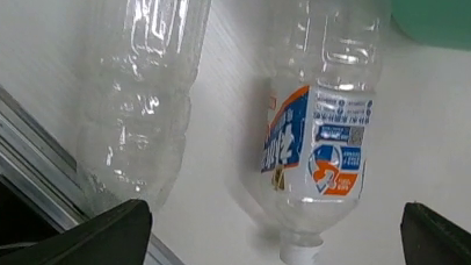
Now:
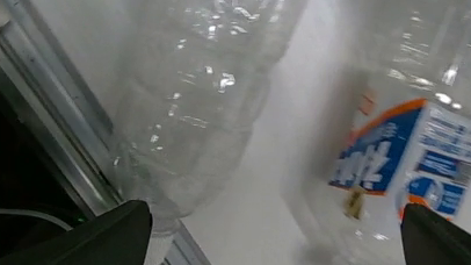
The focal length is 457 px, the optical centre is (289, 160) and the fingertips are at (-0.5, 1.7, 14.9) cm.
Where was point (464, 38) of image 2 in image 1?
[328, 35]
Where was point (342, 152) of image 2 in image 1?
[265, 144]
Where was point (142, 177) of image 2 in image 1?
[108, 196]
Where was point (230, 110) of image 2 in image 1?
[163, 126]
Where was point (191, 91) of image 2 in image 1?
[130, 116]
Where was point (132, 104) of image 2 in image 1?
[87, 137]
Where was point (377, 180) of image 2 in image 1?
[289, 155]
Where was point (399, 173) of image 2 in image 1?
[306, 146]
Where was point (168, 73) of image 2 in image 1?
[109, 107]
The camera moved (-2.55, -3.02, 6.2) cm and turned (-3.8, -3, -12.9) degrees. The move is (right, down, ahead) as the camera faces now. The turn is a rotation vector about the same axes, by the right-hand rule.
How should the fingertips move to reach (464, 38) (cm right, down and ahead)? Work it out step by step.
In image 1: (328, 35)
Lens distortion: small
Corrected for the turn = (328, 35) rotated by (3.8, 3, 12.9) degrees = (384, 16)
Shift in x = 384 − 464 = -80 px
Pixels from centre = 384 − 289 = 95 px
Depth = (focal length × move right − pixels from centre × move ahead) ÷ shift = (457 × (-2.55) − 95 × 6.2) ÷ (-80) = (-1165.35 − 589) ÷ (-80) = -1754.35 ÷ (-80) = 21.9 cm
Right of the camera = (x − centre x) × depth ÷ focal length = (464 − 289) × 21.9 ÷ 457 = 8.4 cm
Down from the camera = (y − centre y) × depth ÷ focal length = (38 − 160) × 21.9 ÷ 457 = -5.8 cm
From the fingertips = (right, down, depth) − fingertips = (8.4, -5.8, 21.9) − (-0.5, 1.7, 14.9) = (8.9, -7.5, 7.0) cm
Between the fingers? no
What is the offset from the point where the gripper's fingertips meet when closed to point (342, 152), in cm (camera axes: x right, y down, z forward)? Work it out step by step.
In image 1: (265, 144)
Lens distortion: small
Corrected for the turn = (265, 144) rotated by (3.8, 3, 12.9) degrees = (296, 112)
Shift in x = 296 − 342 = -46 px
Pixels from centre = 296 − 289 = 7 px
Depth = (focal length × move right − pixels from centre × move ahead) ÷ shift = (457 × (-2.55) − 7 × 6.2) ÷ (-46) = (-1165.35 − 43.4) ÷ (-46) = -1208.75 ÷ (-46) = 26.3 cm
Right of the camera = (x − centre x) × depth ÷ focal length = (342 − 289) × 26.3 ÷ 457 = 3.1 cm
Down from the camera = (y − centre y) × depth ÷ focal length = (152 − 160) × 26.3 ÷ 457 = -0.5 cm
From the fingertips = (right, down, depth) − fingertips = (3.1, -0.5, 26.3) − (-0.5, 1.7, 14.9) = (3.6, -2.2, 11.4) cm
Between the fingers? no
